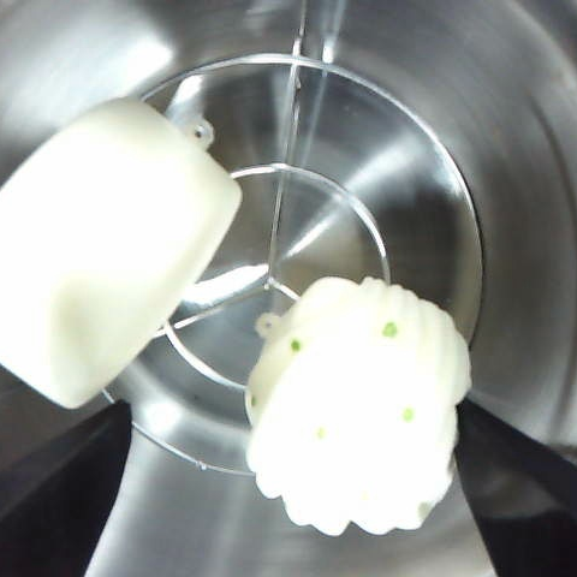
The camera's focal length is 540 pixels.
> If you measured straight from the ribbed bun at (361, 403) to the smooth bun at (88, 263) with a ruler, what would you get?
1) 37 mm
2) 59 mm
2)
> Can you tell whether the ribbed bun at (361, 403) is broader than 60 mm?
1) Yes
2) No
2)
